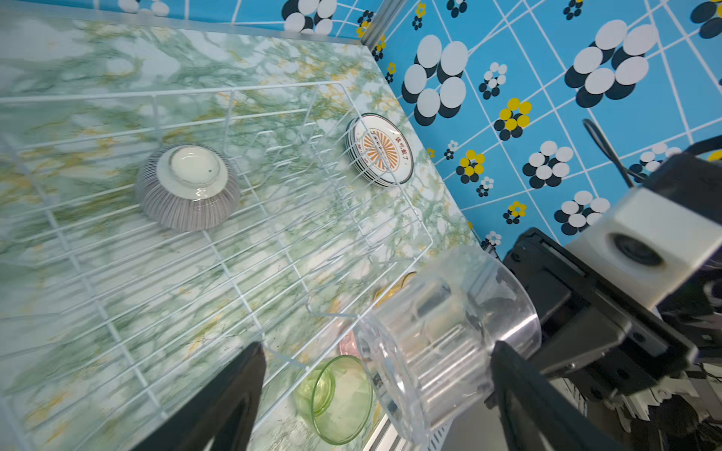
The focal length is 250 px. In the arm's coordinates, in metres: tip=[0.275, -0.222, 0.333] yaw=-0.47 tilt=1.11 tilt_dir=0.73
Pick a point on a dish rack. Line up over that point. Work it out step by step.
Dish rack: pixel (134, 303)
Going straight down, the gripper lands at: (223, 361)
Error right in the picture ≈ -0.105 m
Error up in the picture ≈ 0.054 m
Picture right, in the arm's axes = (cos(yaw), sin(yaw)) = (cos(-0.47), sin(-0.47)) = (0.892, -0.453)
Picture up, in the arm's axes = (-sin(yaw), cos(yaw)) = (0.453, 0.892)
Move = error right × picture right + error up × picture up = -0.105 × (0.892, -0.453) + 0.054 × (0.453, 0.892) = (-0.069, 0.096) m
Target = tip + move = (0.275, -0.222) + (-0.069, 0.096) = (0.206, -0.126) m
Distance to move = √((-0.069)² + 0.096²) = 0.118 m
Lined up before moving (within 0.02 m)? 0.118 ≥ 0.02, so no
